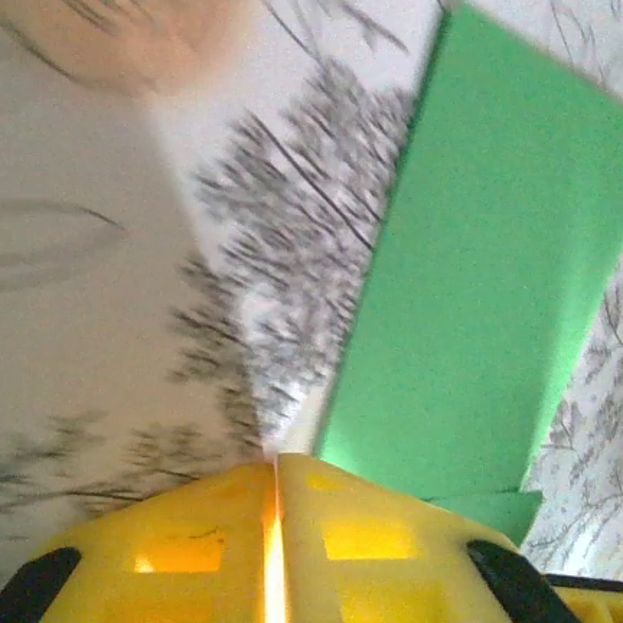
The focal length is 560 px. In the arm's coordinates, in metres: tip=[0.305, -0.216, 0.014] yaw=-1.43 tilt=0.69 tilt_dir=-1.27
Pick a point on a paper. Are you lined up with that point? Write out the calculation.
Paper: pixel (496, 261)
Going straight down, the gripper lands at: (271, 482)
Offset right in the picture ≈ 0.061 m
Offset up in the picture ≈ 0.026 m
Picture right, in the arm's axes = (cos(yaw), sin(yaw)) = (cos(-1.43), sin(-1.43)) = (0.140, -0.990)
Picture up, in the arm's axes = (-sin(yaw), cos(yaw)) = (0.990, 0.140)
Move = offset right · picture right + offset up · picture up = 0.061 · (0.140, -0.990) + 0.026 · (0.990, 0.140) = (0.034, -0.057) m
Goal = tip + move = (0.305, -0.216) + (0.034, -0.057) = (0.339, -0.273) m
Length of the move = √(0.034² + (-0.057)²) = 0.066 m
Lined up (within 0.02 m)? 0.066 ≥ 0.02, so no
